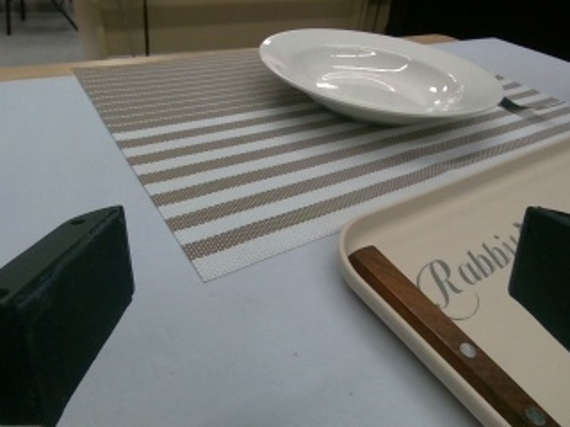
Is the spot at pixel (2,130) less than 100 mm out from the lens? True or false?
false
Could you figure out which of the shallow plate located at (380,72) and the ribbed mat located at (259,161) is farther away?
the shallow plate
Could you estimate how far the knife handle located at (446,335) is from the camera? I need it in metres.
0.150 m
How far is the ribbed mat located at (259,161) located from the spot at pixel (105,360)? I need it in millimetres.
157 mm
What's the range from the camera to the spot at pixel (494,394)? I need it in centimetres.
13.4 cm
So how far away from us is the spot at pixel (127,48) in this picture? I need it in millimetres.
1371 mm
